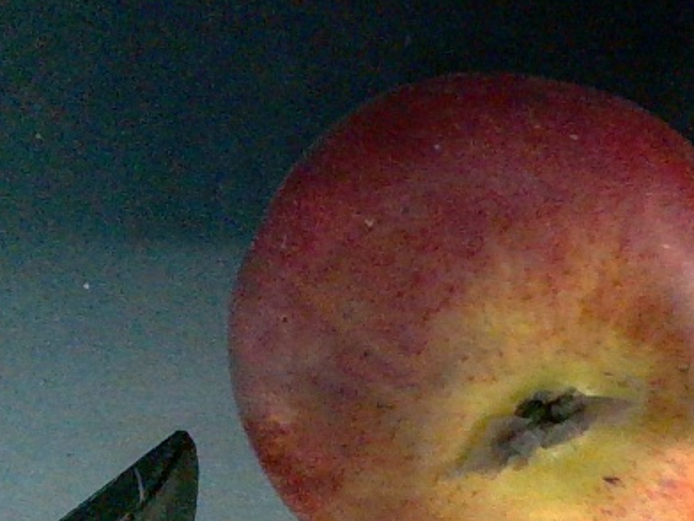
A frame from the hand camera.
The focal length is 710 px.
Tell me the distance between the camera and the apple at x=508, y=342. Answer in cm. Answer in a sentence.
It's roughly 7.4 cm from the lens.

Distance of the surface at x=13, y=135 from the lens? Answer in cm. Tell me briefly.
Roughly 14.9 cm.

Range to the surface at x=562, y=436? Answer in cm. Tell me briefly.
Approximately 7.5 cm.

